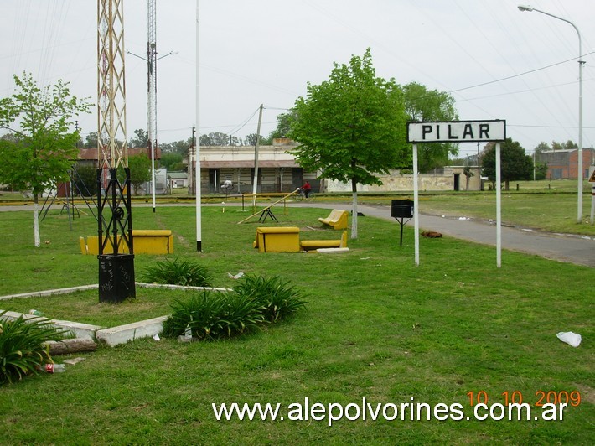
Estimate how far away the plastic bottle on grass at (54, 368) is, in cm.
569.3
